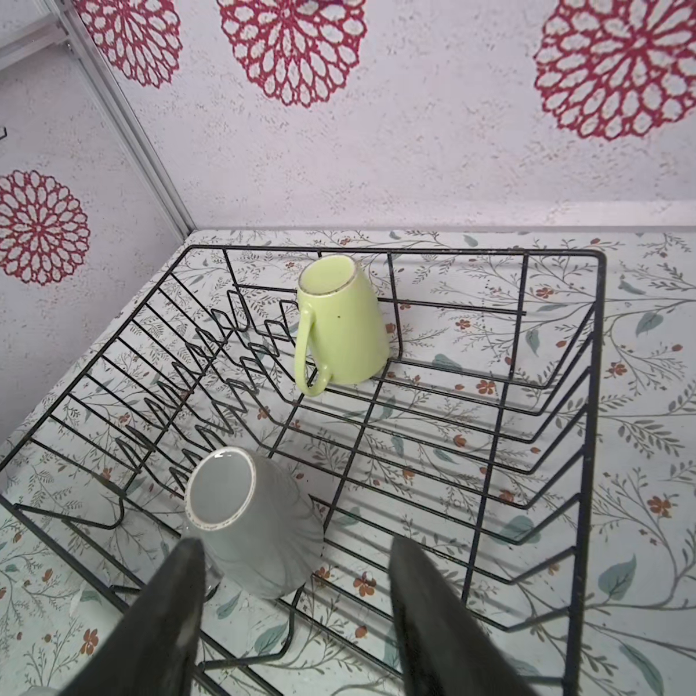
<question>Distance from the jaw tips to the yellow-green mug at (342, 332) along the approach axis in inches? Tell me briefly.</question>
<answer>Around 10.3 in to go.</answer>
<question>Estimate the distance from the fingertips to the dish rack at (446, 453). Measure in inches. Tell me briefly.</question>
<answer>11.5 in from the fingertips.</answer>
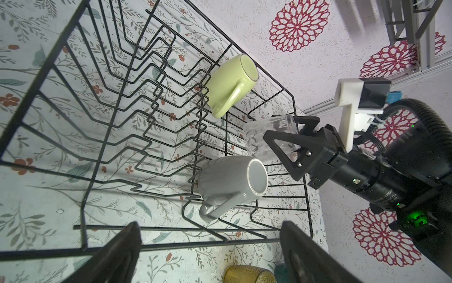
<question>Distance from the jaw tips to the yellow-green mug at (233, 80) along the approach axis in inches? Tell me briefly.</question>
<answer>Around 9.7 in to go.</answer>
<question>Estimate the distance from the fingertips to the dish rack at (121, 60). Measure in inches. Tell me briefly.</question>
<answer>11.9 in from the fingertips.</answer>
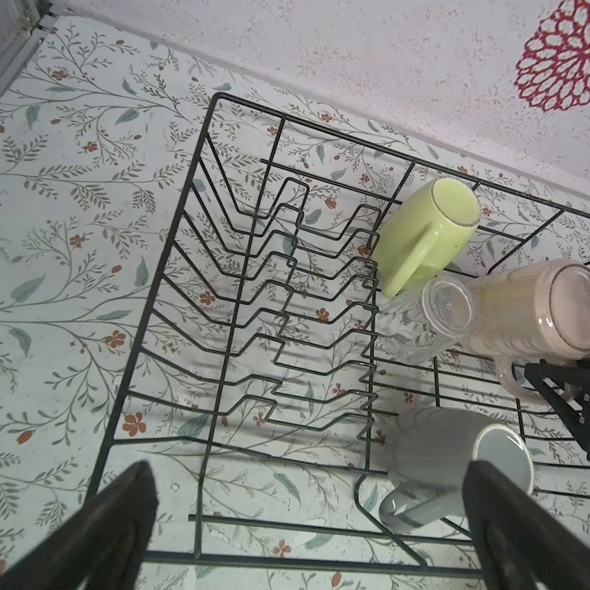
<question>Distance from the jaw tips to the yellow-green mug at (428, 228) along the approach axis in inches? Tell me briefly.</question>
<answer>Around 9.4 in to go.</answer>
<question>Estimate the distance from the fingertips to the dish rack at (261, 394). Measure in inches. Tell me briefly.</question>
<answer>9.4 in from the fingertips.</answer>
